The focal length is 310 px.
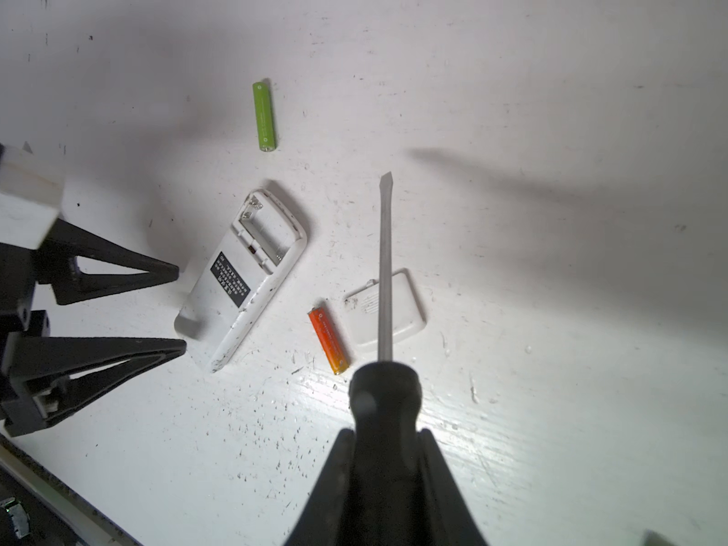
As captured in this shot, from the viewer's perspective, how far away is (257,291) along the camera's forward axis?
8.37 inches

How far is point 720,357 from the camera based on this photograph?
12.3cm

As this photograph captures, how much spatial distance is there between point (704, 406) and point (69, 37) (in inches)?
22.47

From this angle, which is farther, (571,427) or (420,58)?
(420,58)

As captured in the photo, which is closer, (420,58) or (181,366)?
(420,58)

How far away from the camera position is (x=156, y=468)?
0.976ft

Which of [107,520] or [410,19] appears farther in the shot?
[107,520]

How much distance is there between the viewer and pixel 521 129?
0.502ft

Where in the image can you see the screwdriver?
[385,264]

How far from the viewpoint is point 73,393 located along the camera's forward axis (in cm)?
20.3

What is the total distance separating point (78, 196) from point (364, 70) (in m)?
0.33

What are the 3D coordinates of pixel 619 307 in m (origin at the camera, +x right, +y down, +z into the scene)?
(0.123, 0.015, 0.138)

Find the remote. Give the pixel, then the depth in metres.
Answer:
(242,279), 0.217 metres

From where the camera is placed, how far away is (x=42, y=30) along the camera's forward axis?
35.4cm

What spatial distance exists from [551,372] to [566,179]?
0.303ft

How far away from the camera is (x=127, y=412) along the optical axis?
31.3 cm

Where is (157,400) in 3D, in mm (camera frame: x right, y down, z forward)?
(-185, 107, 293)

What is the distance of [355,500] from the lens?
0.225 feet

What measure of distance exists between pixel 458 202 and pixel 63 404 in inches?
10.20
